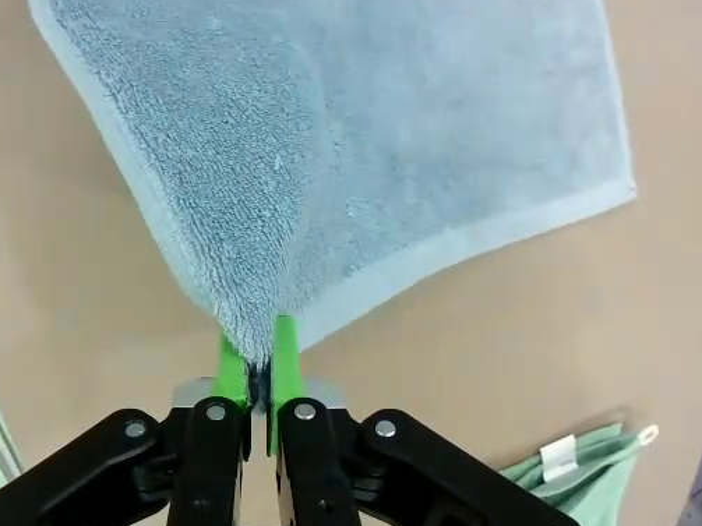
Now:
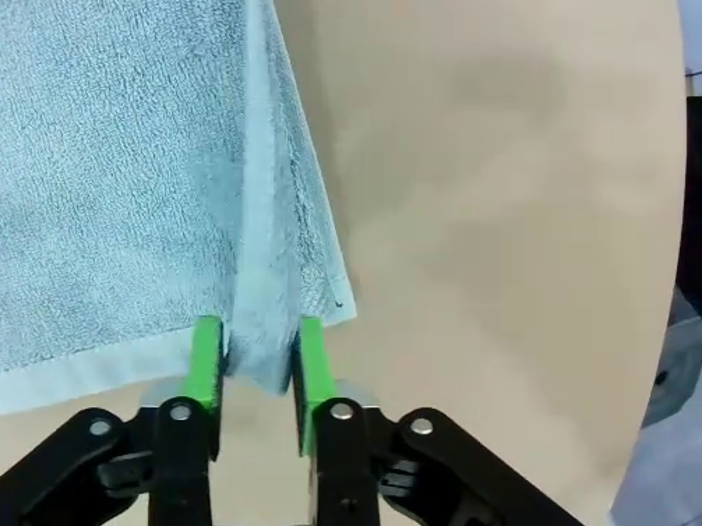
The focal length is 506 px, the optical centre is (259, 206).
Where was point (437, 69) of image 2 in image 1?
[661, 71]
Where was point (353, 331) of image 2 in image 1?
[637, 207]
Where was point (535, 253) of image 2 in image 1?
[695, 166]
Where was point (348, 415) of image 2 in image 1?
on the gripper
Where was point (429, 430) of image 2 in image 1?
on the gripper
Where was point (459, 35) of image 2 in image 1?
[666, 56]
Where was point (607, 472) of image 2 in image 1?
out of view
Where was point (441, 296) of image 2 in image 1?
[666, 187]
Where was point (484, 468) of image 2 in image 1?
on the gripper
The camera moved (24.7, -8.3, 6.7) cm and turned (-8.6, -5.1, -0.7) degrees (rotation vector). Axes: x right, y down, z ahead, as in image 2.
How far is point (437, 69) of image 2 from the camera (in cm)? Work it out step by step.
Same point in image 1: (661, 71)
Lens distortion: too large to triangulate
Estimated depth ≈ 15.5 cm
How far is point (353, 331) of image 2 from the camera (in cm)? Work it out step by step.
Same point in image 1: (637, 207)
Lens distortion: too large to triangulate
Estimated depth ≈ 18.5 cm
